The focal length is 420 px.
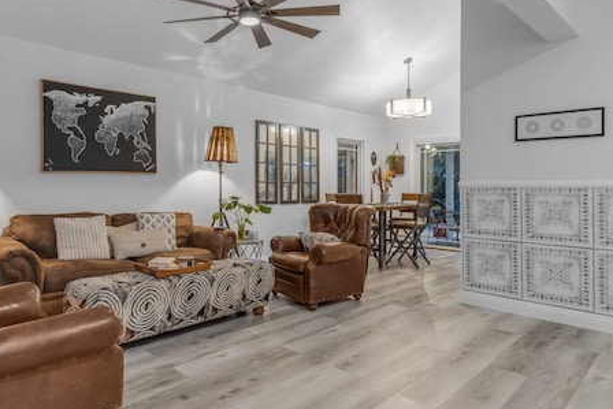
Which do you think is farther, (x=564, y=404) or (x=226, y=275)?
(x=226, y=275)

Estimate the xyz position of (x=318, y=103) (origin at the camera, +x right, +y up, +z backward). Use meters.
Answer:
(0.17, 1.71, -7.08)

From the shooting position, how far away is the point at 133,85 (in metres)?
4.74

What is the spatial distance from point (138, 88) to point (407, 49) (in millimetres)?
3833

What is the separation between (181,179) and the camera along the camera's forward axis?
5220mm

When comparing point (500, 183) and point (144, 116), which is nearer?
point (500, 183)

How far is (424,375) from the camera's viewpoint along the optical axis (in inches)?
103

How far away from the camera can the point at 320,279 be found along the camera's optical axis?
12.9 feet

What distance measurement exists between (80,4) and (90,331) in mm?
3214

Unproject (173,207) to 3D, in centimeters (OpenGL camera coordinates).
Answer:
(-168, -3, -516)

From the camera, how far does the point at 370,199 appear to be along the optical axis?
27.1 feet

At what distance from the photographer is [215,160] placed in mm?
5083

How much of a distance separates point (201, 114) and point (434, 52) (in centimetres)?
368

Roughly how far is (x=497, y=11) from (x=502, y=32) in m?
0.20

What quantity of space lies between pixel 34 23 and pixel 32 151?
1.21 meters

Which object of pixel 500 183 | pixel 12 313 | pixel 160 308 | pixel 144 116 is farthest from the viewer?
pixel 144 116

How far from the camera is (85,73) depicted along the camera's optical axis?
14.3ft

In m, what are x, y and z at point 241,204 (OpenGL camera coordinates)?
(-0.89, 0.01, -5.64)

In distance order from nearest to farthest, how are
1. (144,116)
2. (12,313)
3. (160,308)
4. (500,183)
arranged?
(12,313) → (160,308) → (500,183) → (144,116)

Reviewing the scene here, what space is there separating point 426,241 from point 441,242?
11.9 inches

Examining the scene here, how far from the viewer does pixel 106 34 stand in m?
4.13

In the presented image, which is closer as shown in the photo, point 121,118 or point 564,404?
point 564,404

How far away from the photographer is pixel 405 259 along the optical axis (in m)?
6.69
